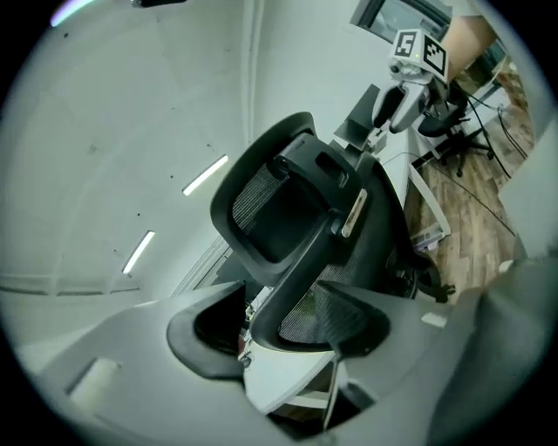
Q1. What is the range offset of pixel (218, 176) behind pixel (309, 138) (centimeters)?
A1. ~280.4 centimetres

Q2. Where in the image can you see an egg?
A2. not in frame

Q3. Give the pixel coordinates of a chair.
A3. (287, 201)

